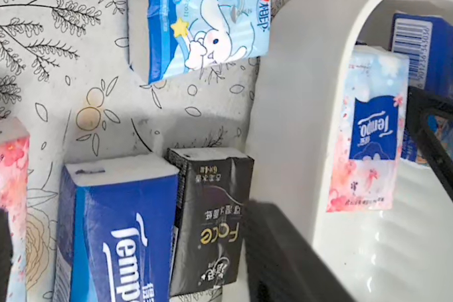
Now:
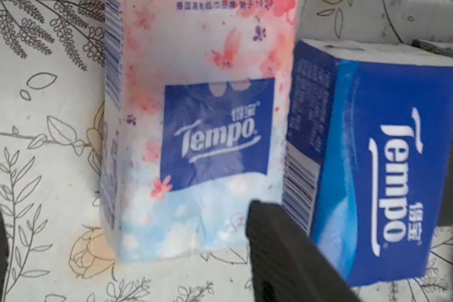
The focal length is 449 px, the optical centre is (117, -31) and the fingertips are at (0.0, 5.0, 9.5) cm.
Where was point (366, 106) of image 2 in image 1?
[97, 219]
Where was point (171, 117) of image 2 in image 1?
out of view
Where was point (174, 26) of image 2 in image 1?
out of view
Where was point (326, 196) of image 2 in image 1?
[77, 290]
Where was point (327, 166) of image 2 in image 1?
[76, 268]
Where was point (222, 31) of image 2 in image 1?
out of view
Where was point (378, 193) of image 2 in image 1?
[115, 283]
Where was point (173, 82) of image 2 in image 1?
out of view
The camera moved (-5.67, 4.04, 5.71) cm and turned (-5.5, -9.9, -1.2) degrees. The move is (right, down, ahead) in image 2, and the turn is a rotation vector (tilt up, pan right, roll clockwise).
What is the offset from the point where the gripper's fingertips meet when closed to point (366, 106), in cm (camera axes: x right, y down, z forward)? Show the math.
In image 1: (97, 219)
Lens distortion: small
With the camera's turn undone = (97, 219) rotated by (5.5, 9.9, 1.2) degrees = (169, 167)
Shift in x = 169 - 366 = -197 px
Pixels from centre = 169 - 117 = 52 px
Depth = (focal length * move right - pixels from centre * move ahead) / shift = (449 * (-5.67) - 52 * 5.71) / (-197) = (-2545.83 - 296.92) / (-197) = -2842.75 / (-197) = 14.4 cm
Right of the camera ~ 7.9 cm
Down from the camera ~ 4.1 cm
Offset = (right, down, depth) - fingertips = (7.9, 4.1, 14.4) - (0.0, 5.0, 9.5) = (7.9, -0.9, 4.9) cm
If I closed now, would that point be between the fingertips? no
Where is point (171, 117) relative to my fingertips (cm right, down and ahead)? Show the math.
In image 1: out of view, so can't triangulate
Depth ~ 11.8 cm
Right of the camera ~ 1.4 cm
Down from the camera ~ 3.6 cm
Offset = (right, down, depth) - fingertips = (1.4, 3.6, 11.8) - (0.0, 5.0, 9.5) = (1.4, -1.4, 2.3) cm
If I closed now, would that point be between the fingertips? no
